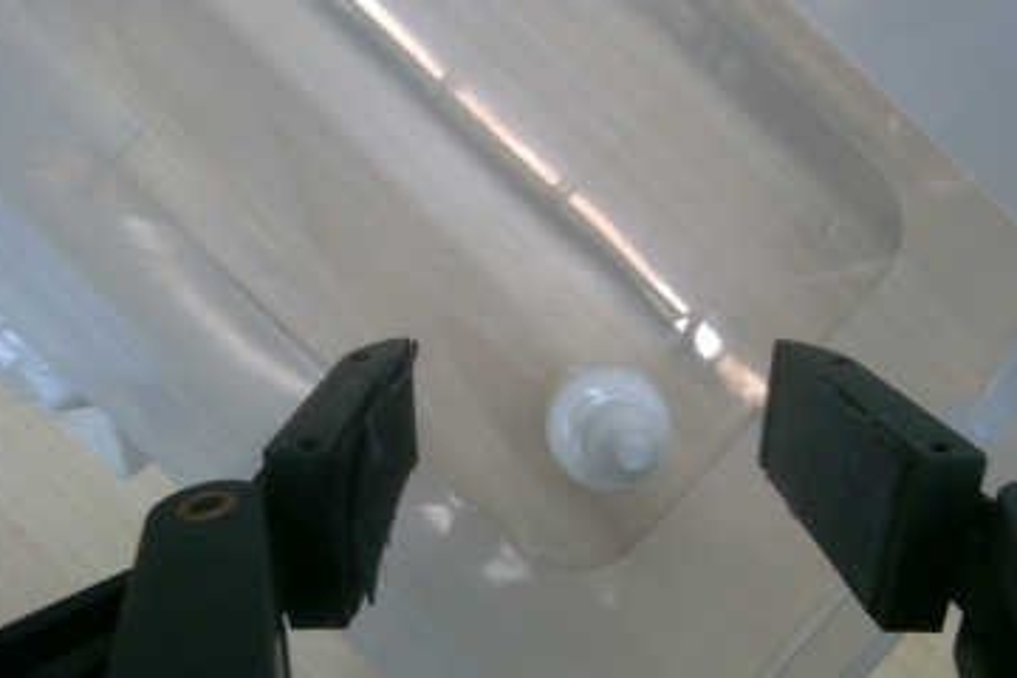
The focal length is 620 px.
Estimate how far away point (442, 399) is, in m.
0.204
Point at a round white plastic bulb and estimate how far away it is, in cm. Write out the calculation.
Location: (605, 408)
Opposite edges: (546, 426), (668, 426)
Size in the image = 668 - 546 = 122 px
Actual size ≈ 4.1 cm
Depth = focal length * actual size / size in the image = 620 * 4.1 / 122 = 20.8 cm
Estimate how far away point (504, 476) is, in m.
0.205
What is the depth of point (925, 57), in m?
0.210
